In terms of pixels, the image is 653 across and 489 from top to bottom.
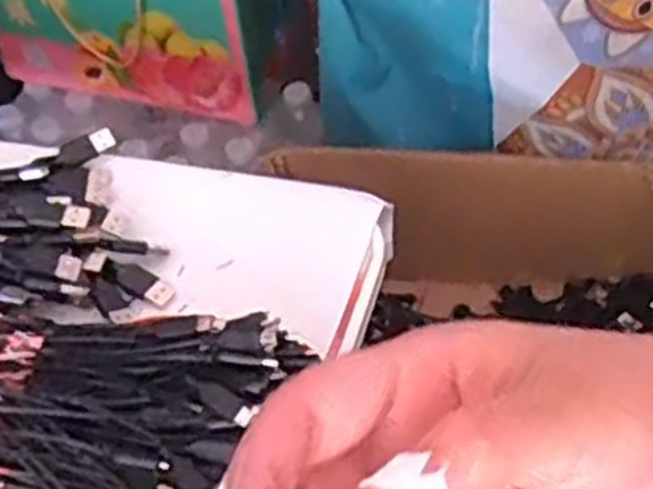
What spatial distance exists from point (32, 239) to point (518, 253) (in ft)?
1.681

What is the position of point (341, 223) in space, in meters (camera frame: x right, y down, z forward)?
(0.009, -0.013, 0.562)

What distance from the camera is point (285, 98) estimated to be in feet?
3.606

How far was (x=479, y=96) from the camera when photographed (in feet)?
2.676

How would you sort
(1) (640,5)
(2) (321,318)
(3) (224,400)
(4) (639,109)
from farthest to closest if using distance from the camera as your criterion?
(4) (639,109) > (1) (640,5) > (2) (321,318) > (3) (224,400)

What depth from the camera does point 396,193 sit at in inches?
35.68

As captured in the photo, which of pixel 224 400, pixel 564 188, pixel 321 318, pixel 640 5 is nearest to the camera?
pixel 224 400

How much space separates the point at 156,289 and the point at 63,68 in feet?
2.080

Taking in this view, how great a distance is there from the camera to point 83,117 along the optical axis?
1124 millimetres

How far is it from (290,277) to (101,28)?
59.3cm

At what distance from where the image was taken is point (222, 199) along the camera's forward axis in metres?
0.579

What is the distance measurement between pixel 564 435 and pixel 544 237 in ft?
2.234

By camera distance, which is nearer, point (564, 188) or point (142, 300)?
point (142, 300)

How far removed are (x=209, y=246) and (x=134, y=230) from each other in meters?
0.048

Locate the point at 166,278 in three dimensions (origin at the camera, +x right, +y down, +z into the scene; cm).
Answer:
(-8.9, 1.8, 54.4)

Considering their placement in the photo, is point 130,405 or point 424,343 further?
point 130,405

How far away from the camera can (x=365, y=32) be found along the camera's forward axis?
80.8cm

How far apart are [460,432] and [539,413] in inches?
0.90

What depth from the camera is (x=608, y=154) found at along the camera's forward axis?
31.85 inches

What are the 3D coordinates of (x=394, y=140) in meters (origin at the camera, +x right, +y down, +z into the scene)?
(0.068, -0.105, 0.912)

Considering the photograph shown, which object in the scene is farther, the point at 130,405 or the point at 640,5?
the point at 640,5

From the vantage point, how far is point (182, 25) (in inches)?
38.53

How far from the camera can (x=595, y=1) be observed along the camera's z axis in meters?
0.691
